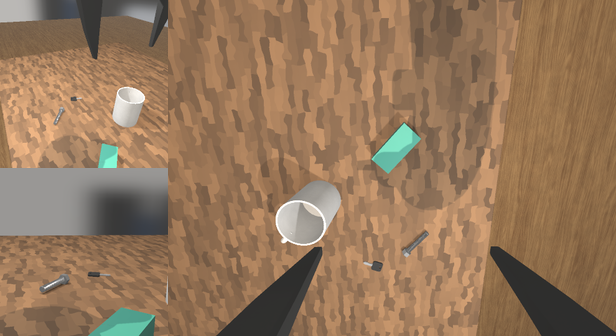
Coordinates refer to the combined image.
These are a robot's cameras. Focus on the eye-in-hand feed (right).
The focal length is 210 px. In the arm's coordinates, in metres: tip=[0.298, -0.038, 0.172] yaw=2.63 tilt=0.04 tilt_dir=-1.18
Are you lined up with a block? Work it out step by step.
Block: at (396, 148)
Where the gripper would land: (400, 154)
Gap right in the picture ≈ -0.007 m
Gap up in the picture ≈ 0.013 m
Picture right, in the arm's axes = (cos(yaw), sin(yaw)) = (cos(2.63), sin(2.63)) = (-0.872, 0.490)
Picture up, in the arm's axes = (-sin(yaw), cos(yaw)) = (-0.490, -0.872)
Move = gap right * picture right + gap up * picture up = -0.007 * (-0.872, 0.490) + 0.013 * (-0.490, -0.872) = (0.000, -0.015) m
Goal = tip + move = (0.298, -0.038) + (0.000, -0.015) = (0.298, -0.053) m
Length of the move = sqrt(0.000^2 + (-0.015)^2) = 0.015 m
Lined up (within 0.02 m)? 0.015 < 0.02, so yes
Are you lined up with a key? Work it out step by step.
Key: at (374, 266)
Where the gripper would land: (400, 154)
Gap right in the picture ≈ -0.053 m
Gap up in the picture ≈ -0.257 m
Picture right, in the arm's axes = (cos(yaw), sin(yaw)) = (cos(2.63), sin(2.63)) = (-0.872, 0.490)
Picture up, in the arm's axes = (-sin(yaw), cos(yaw)) = (-0.490, -0.872)
Move = gap right * picture right + gap up * picture up = -0.053 * (-0.872, 0.490) + (-0.257) * (-0.490, -0.872) = (0.172, 0.198) m
Goal = tip + move = (0.298, -0.038) + (0.172, 0.198) = (0.470, 0.160) m
Length of the move = sqrt(0.172^2 + 0.198^2) = 0.262 m
Lined up (within 0.02 m)? 0.262 >= 0.02, so no
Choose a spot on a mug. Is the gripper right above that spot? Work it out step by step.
Mug: at (305, 217)
Where the gripper would land: (400, 154)
Gap right in the picture ≈ -0.186 m
Gap up in the picture ≈ -0.127 m
Picture right, in the arm's axes = (cos(yaw), sin(yaw)) = (cos(2.63), sin(2.63)) = (-0.872, 0.490)
Picture up, in the arm's axes = (-sin(yaw), cos(yaw)) = (-0.490, -0.872)
Move = gap right * picture right + gap up * picture up = -0.186 * (-0.872, 0.490) + (-0.127) * (-0.490, -0.872) = (0.224, 0.020) m
Goal = tip + move = (0.298, -0.038) + (0.224, 0.020) = (0.522, -0.018) m
Length of the move = sqrt(0.224^2 + 0.020^2) = 0.225 m
Lined up (within 0.02 m)? 0.225 >= 0.02, so no
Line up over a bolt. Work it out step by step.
Bolt: at (413, 245)
Where the gripper would land: (400, 154)
Gap right in the picture ≈ 0.031 m
Gap up in the picture ≈ -0.198 m
Picture right, in the arm's axes = (cos(yaw), sin(yaw)) = (cos(2.63), sin(2.63)) = (-0.872, 0.490)
Picture up, in the arm's axes = (-sin(yaw), cos(yaw)) = (-0.490, -0.872)
Move = gap right * picture right + gap up * picture up = 0.031 * (-0.872, 0.490) + (-0.198) * (-0.490, -0.872) = (0.070, 0.188) m
Goal = tip + move = (0.298, -0.038) + (0.070, 0.188) = (0.368, 0.150) m
Length of the move = sqrt(0.070^2 + 0.188^2) = 0.201 m
Already lined up (within 0.02 m)? 0.201 >= 0.02, so no
